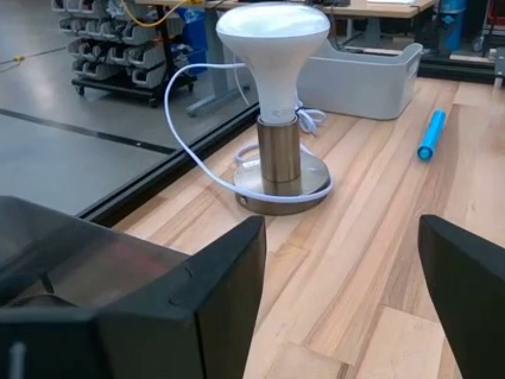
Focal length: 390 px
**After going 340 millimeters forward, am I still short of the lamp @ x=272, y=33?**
no

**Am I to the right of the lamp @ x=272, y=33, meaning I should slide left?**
yes

